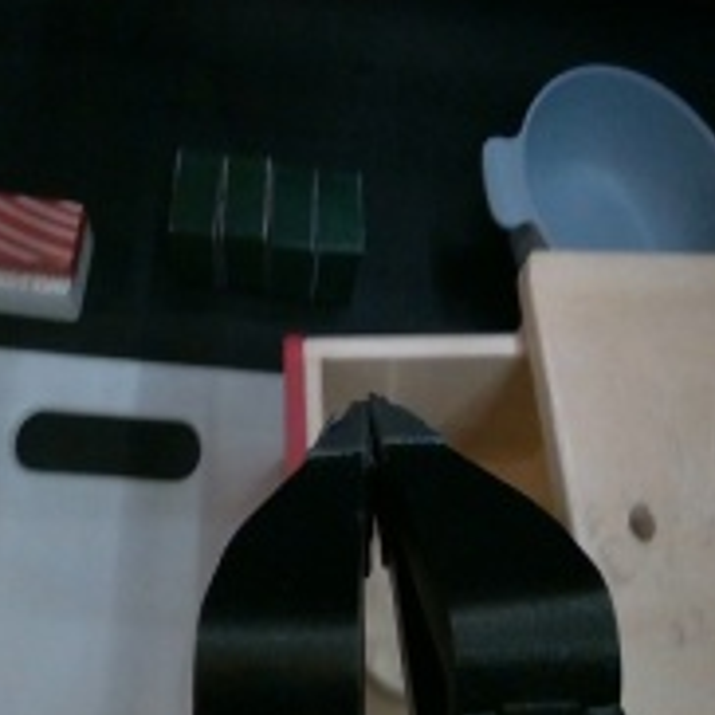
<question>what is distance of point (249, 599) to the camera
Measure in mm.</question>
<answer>75 mm or so.</answer>
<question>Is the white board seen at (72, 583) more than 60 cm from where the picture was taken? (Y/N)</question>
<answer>N</answer>
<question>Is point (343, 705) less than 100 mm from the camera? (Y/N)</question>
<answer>Y</answer>
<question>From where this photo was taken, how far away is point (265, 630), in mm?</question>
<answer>It's roughly 72 mm from the lens.</answer>
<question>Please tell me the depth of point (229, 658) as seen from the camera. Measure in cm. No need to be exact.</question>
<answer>7 cm from the camera.</answer>
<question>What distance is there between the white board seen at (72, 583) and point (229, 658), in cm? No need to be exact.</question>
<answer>roughly 23 cm</answer>
